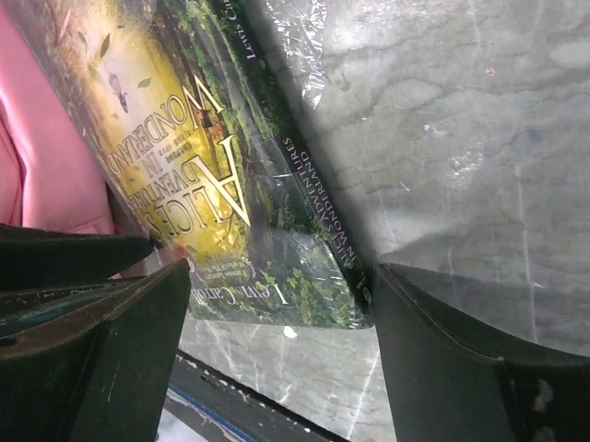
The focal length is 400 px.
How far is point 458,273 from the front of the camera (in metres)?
0.130

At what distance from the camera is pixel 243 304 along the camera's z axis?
7.93 inches

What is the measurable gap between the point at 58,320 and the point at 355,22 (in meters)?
0.109

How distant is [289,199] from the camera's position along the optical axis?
5.75 inches

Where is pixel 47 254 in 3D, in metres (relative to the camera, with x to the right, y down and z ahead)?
(-0.131, 0.018, 0.210)

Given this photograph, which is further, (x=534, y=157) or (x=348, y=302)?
(x=348, y=302)

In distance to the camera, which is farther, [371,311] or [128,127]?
[128,127]

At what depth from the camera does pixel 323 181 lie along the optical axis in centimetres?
14.7

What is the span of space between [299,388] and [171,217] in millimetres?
124

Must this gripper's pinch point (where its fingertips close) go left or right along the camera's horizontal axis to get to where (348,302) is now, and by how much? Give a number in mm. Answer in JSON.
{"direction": "right", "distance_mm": 26}

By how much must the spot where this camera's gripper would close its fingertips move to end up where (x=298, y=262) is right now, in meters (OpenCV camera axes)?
(0.007, -0.001, 0.010)

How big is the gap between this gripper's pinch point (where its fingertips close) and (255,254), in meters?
0.027

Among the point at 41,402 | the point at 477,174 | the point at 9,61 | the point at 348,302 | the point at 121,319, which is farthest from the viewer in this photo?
the point at 9,61

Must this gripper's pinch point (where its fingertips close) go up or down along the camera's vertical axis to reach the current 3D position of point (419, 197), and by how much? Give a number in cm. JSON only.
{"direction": "up", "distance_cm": 2.5}

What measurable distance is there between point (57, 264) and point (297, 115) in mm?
161

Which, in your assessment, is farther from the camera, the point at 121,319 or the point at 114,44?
the point at 114,44

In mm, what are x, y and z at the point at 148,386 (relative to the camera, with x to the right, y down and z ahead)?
(-40, 45, 109)

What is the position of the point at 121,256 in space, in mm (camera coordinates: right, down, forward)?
(-101, 21, 232)

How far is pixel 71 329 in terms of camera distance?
8.2 centimetres

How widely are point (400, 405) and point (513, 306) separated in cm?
4.9

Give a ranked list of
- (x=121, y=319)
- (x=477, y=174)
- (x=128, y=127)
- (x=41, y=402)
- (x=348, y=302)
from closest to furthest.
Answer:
(x=41, y=402)
(x=121, y=319)
(x=477, y=174)
(x=348, y=302)
(x=128, y=127)

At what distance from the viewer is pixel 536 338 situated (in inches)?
4.86

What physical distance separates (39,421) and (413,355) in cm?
7.6

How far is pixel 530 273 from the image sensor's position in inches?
4.54

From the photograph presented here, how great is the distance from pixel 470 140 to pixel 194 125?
0.336 ft

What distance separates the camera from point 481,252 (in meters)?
0.122

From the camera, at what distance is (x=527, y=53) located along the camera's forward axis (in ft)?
0.301
